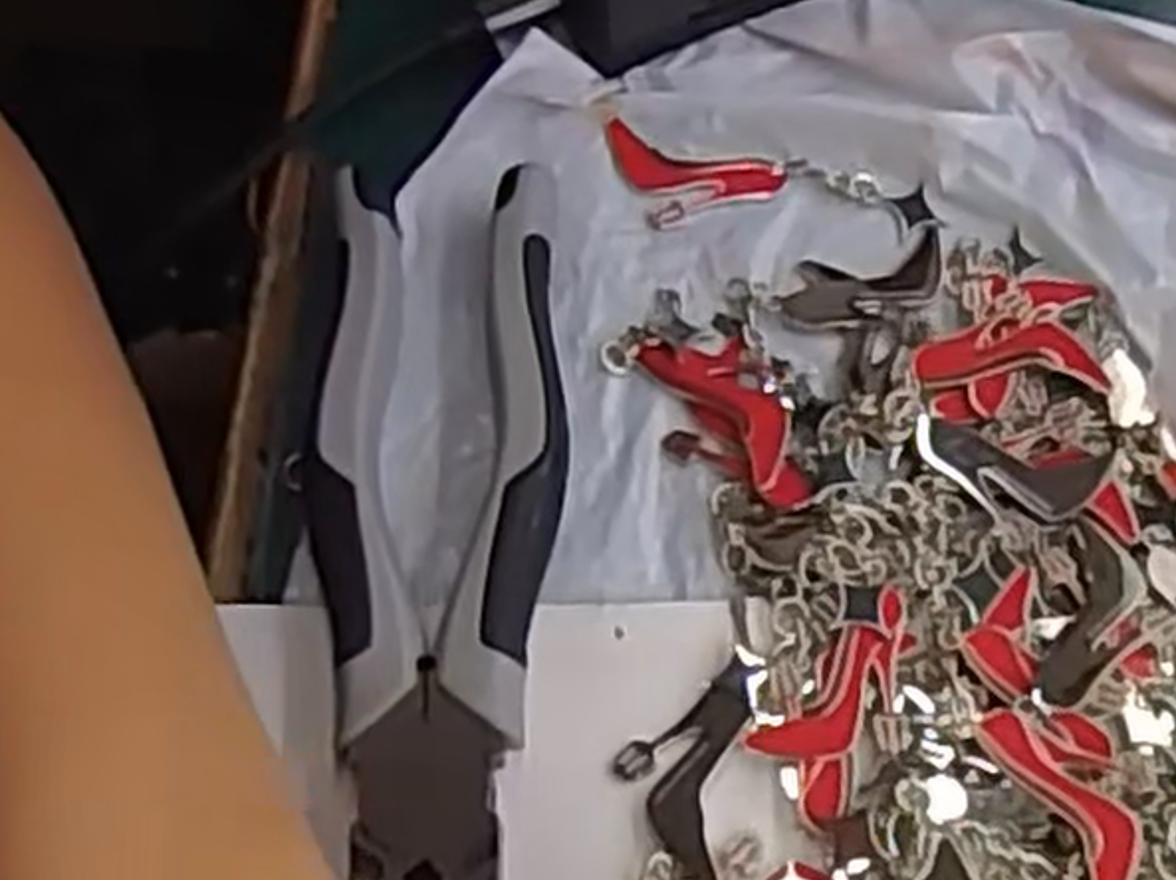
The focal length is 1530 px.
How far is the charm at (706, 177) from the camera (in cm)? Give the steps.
Edges: (602, 132), (785, 189)
Actual size ≈ 4.8 cm
Size in pixels = sqrt((785 - 602)^2 + (189 - 132)^2) = 192 px
Depth = focal length * actual size / size in pixels = 1530 * 4.8 / 192 = 38.2 cm
